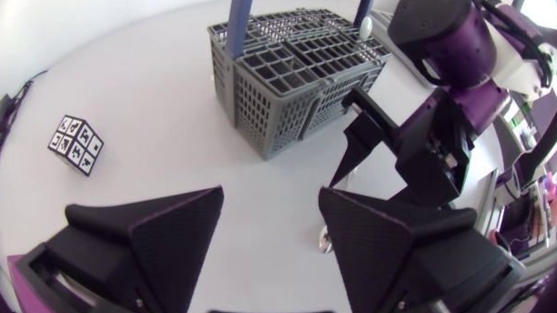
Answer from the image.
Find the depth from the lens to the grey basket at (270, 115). approx. 18.4 cm
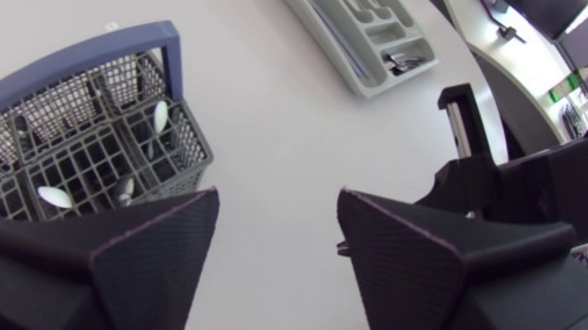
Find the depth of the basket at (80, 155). approx. 20.7 cm
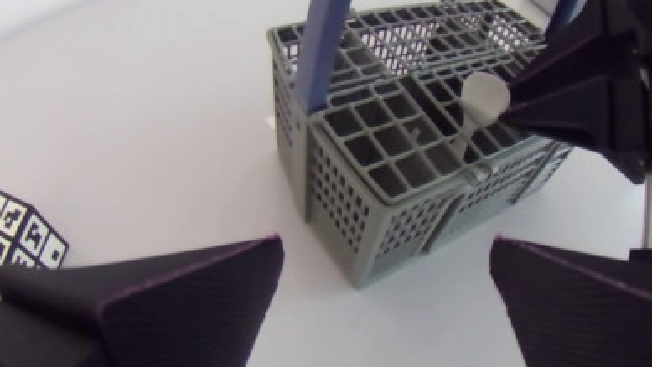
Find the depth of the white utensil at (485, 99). approx. 18.5 cm
